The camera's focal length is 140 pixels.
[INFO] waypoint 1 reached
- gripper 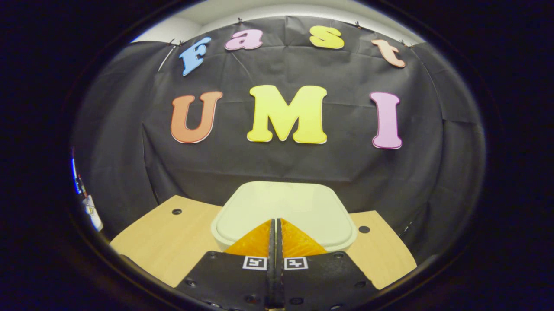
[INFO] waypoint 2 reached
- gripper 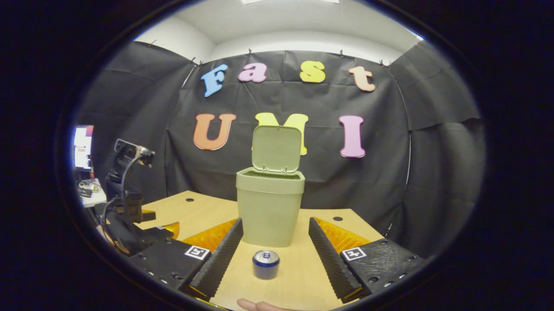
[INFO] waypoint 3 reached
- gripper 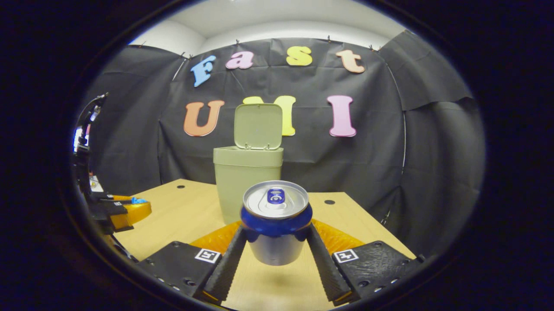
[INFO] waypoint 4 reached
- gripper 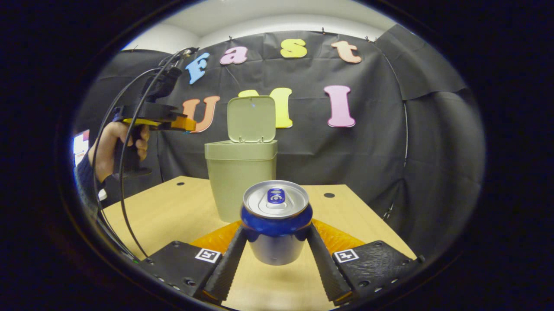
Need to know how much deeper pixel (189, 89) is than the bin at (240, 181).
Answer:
42.4 centimeters
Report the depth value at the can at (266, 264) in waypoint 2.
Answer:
22.6 centimeters
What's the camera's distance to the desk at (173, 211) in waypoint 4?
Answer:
40.5 centimeters
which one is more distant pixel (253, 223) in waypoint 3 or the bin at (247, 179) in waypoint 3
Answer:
the bin at (247, 179) in waypoint 3
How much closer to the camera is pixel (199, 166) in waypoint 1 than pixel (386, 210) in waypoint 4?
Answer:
10.7 centimeters
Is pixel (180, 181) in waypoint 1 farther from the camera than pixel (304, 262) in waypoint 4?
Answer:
yep
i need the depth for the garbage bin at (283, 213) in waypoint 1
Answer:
19.4 centimeters
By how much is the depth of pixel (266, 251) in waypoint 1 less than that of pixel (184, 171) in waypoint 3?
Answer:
77.4 centimeters
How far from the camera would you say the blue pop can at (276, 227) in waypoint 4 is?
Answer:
9.4 centimeters
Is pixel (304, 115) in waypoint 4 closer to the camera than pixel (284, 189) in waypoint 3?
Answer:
nope
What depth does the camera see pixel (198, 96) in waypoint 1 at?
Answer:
55.5 centimeters
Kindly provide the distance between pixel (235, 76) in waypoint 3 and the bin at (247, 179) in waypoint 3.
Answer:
92.1 centimeters
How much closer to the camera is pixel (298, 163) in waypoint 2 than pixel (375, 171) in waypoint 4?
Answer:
15.3 centimeters
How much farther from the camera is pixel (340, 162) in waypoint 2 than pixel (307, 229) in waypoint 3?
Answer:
66.4 centimeters
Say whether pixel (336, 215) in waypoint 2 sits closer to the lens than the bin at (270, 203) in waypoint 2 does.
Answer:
nope
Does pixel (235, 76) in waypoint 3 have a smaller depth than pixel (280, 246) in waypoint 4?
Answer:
nope
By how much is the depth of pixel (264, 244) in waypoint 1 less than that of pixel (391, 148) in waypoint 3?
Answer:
56.1 centimeters
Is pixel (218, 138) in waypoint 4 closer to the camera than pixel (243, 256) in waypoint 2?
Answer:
nope
